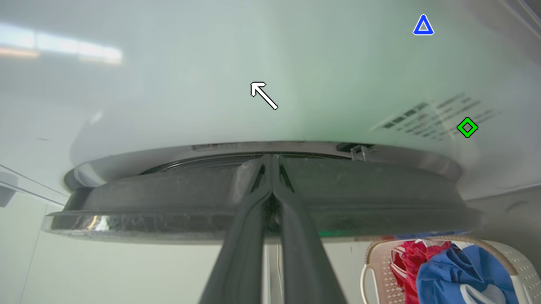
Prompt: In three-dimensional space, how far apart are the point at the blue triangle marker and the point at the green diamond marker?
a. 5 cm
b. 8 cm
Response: b. 8 cm

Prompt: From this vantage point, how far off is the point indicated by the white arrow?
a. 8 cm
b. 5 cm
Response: a. 8 cm

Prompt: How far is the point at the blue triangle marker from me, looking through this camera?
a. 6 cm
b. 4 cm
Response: a. 6 cm

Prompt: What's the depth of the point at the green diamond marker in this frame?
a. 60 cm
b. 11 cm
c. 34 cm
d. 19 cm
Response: b. 11 cm

